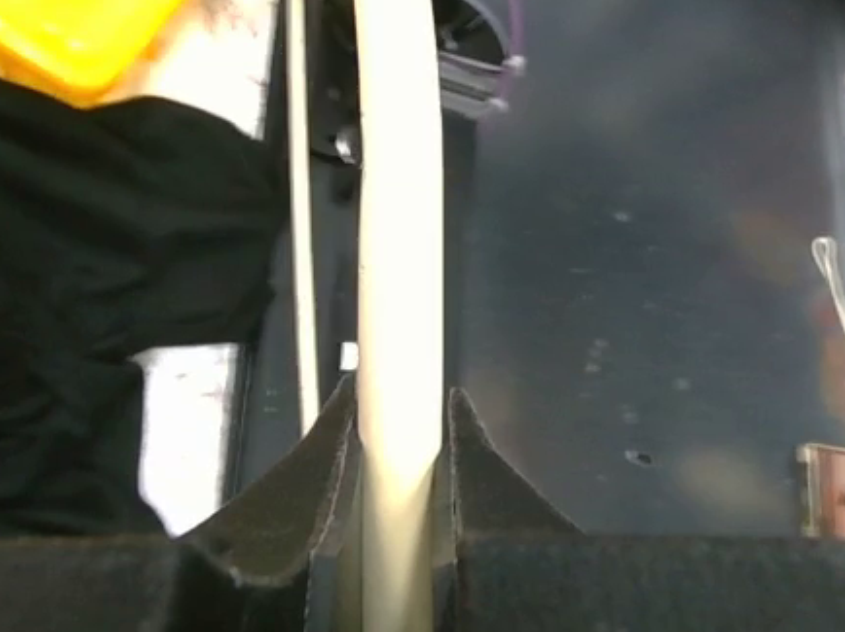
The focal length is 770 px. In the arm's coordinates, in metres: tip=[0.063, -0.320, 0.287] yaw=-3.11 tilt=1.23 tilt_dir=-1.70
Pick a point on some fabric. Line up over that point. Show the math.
Fabric: at (20, 242)
Going straight down, the gripper lands at: (209, 495)
Gap right in the picture ≈ -0.100 m
Gap up in the picture ≈ 0.108 m
Picture right, in the arm's axes = (cos(yaw), sin(yaw)) = (cos(-3.11), sin(-3.11)) = (-1.000, -0.032)
Picture up, in the arm's axes = (-sin(yaw), cos(yaw)) = (0.032, -1.000)
Move = gap right × picture right + gap up × picture up = -0.100 × (-1.000, -0.032) + 0.108 × (0.032, -1.000) = (0.103, -0.105) m
Target = tip + move = (0.063, -0.320) + (0.103, -0.105) = (0.166, -0.425) m
Length of the move = √(0.103² + (-0.105)²) = 0.147 m
Lined up to begin with (within 0.02 m)? 0.147 ≥ 0.02, so no
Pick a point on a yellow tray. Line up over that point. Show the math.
Yellow tray: at (63, 4)
Going straight down, the gripper lands at: (209, 495)
Gap right in the picture ≈ -0.104 m
Gap up in the picture ≈ 0.254 m
Picture right, in the arm's axes = (cos(yaw), sin(yaw)) = (cos(-3.11), sin(-3.11)) = (-1.000, -0.032)
Picture up, in the arm's axes = (-sin(yaw), cos(yaw)) = (0.032, -1.000)
Move = gap right × picture right + gap up × picture up = -0.104 × (-1.000, -0.032) + 0.254 × (0.032, -1.000) = (0.112, -0.251) m
Target = tip + move = (0.063, -0.320) + (0.112, -0.251) = (0.175, -0.571) m
Length of the move = √(0.112² + (-0.251)²) = 0.275 m
Lined up to begin with (within 0.02 m)? 0.275 ≥ 0.02, so no
